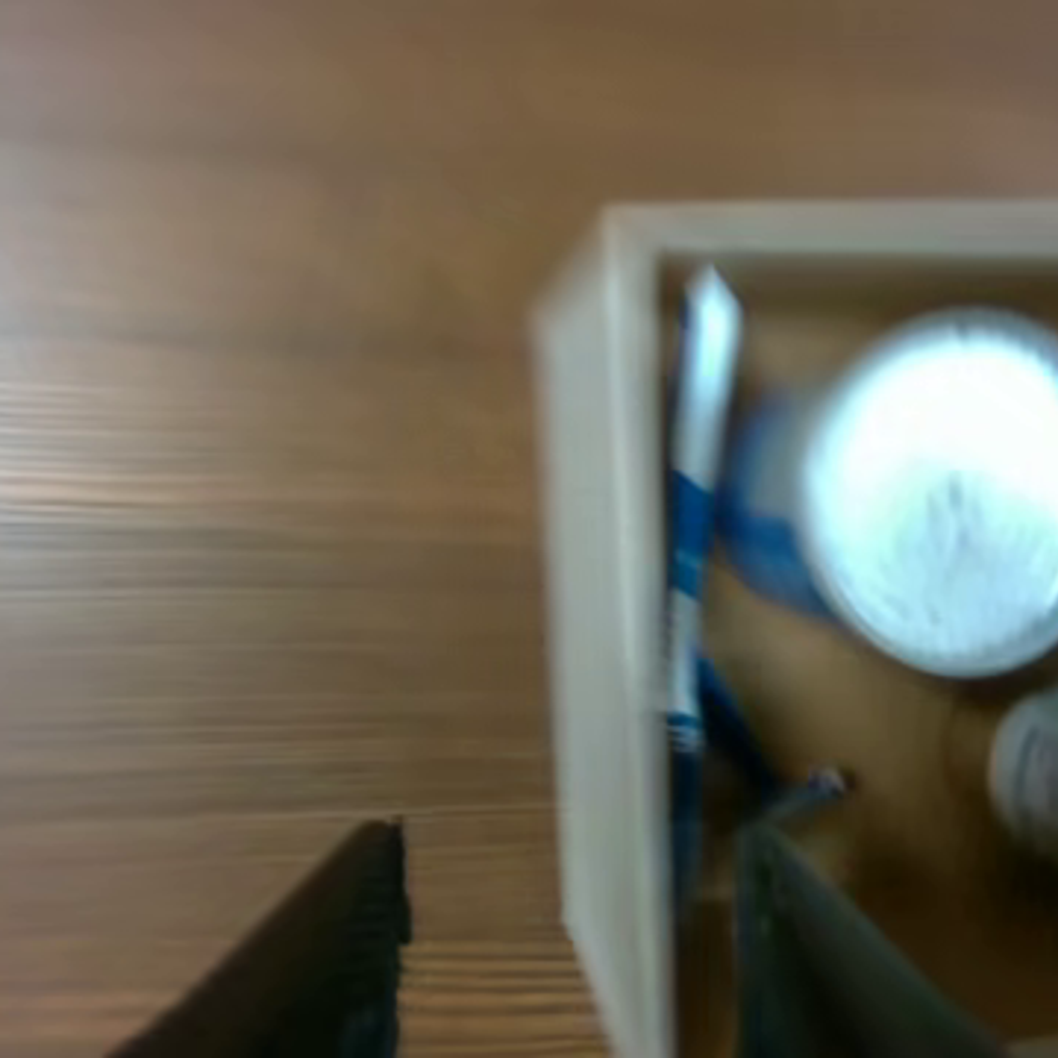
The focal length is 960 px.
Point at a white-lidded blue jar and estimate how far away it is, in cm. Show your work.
Position in the image: (921, 483)
Opposite edges: (859, 632), (1014, 316)
Apparent span = √((1014 - 859)² + (632 - 316)²) = 352 px
Actual span ≈ 8.2 cm
Depth = focal length × actual span / apparent span = 960 × 8.2 / 352 = 22.4 cm
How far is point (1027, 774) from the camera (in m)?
0.275
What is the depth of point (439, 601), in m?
0.281
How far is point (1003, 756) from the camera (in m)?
0.285
